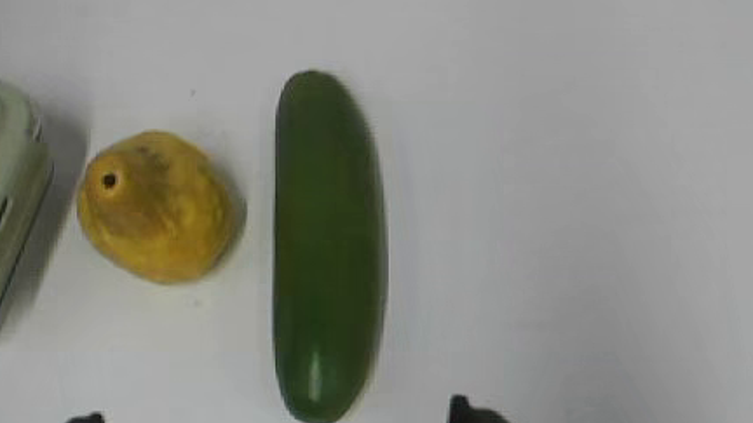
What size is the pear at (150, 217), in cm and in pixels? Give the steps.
Real size ≈ 6.8 cm
Edges: (115, 265), (202, 149)
Size in the image = sqrt((202 - 115)^2 + (265 - 149)^2) = 145 px
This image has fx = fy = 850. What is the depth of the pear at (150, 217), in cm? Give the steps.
Depth = focal length * real size / size in the image = 850 * 6.8 / 145 = 39.9 cm
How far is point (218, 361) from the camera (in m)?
0.401
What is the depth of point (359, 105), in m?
0.445
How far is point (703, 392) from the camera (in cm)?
34.9
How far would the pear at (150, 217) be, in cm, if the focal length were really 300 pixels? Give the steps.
Depth = focal length * real size / size in the image = 300 * 6.8 / 145 = 14.1 cm
